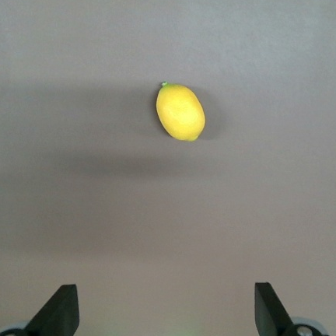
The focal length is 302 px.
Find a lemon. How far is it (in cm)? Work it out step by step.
Pixel: (179, 112)
Edges: (175, 138), (185, 86)
Span in the image = sqrt((185 - 175)^2 + (138 - 86)^2) = 53 px
True span: about 6.9 cm
Depth = focal length * true span / span in the image = 302 * 6.9 / 53 = 39.3 cm
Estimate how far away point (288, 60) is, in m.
0.405
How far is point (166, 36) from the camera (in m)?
0.397
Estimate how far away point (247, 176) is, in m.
0.465
